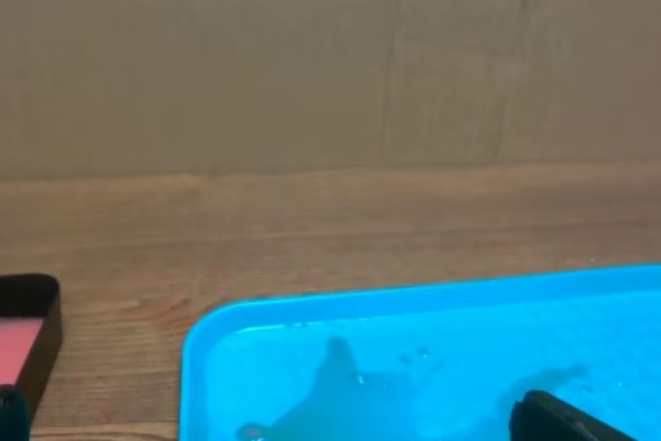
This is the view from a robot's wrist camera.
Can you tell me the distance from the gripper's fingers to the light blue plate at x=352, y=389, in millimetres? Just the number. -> 232
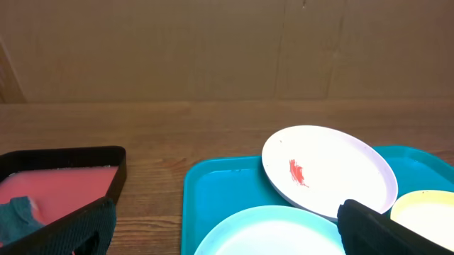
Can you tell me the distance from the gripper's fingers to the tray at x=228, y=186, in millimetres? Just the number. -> 247
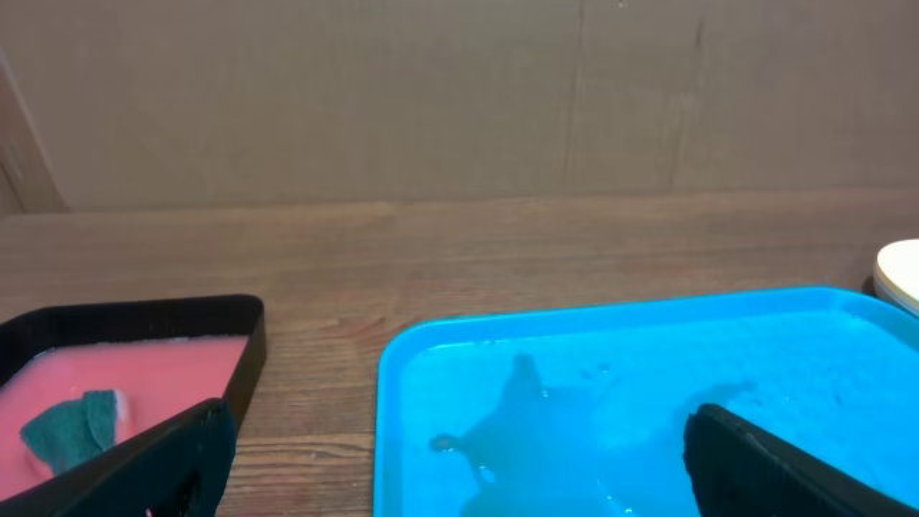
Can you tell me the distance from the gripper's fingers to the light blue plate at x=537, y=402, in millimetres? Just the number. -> 232
